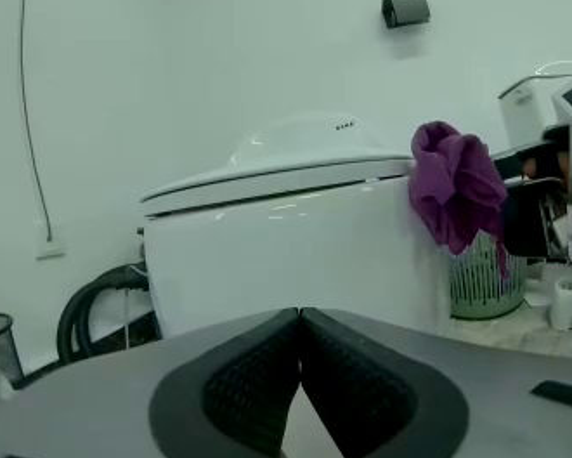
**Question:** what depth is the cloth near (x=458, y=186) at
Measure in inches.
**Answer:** Maybe 7.5 in.

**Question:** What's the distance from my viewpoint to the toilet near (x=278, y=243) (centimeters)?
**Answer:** It's about 18.6 cm away.

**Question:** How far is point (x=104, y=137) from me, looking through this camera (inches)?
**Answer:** Around 30.2 in.

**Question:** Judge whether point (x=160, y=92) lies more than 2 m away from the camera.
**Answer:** Nope

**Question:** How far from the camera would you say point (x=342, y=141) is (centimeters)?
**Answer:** The camera is 61.0 cm from point (x=342, y=141).

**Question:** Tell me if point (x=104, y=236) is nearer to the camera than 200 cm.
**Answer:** Yep

